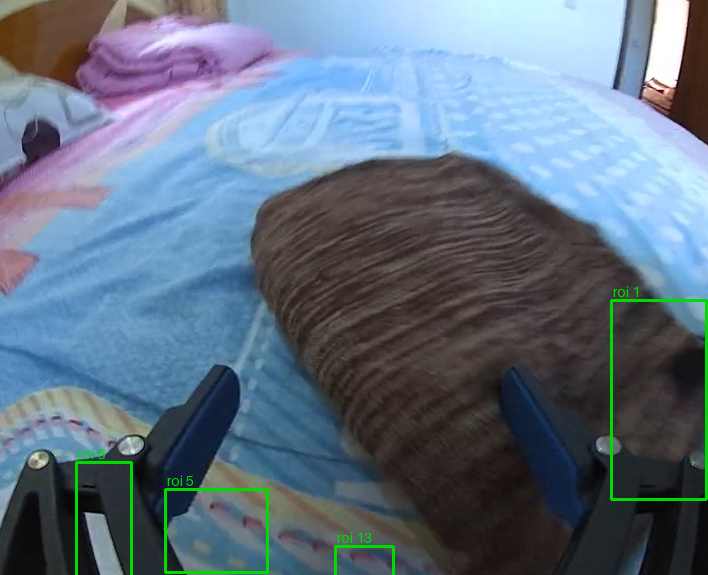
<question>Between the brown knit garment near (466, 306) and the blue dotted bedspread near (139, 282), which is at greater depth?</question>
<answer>The blue dotted bedspread is the more distant one.</answer>
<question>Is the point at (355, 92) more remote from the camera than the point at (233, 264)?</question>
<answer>Yep</answer>
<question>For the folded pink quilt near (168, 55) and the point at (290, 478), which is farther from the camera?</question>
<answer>The folded pink quilt near (168, 55), I'd say.</answer>
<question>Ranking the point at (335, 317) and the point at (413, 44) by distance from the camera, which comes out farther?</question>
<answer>The point at (413, 44) lies farther out.</answer>
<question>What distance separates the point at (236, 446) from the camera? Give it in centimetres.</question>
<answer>I'd say 13.1 centimeters.</answer>
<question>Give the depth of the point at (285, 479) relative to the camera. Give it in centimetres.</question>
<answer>Its depth is about 12.2 centimeters.</answer>
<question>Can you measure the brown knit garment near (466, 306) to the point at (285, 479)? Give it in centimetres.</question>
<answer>Close to 9.4 centimeters.</answer>
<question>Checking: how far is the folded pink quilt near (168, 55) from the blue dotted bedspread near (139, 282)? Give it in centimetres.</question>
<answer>Around 81.3 centimeters, point to point.</answer>
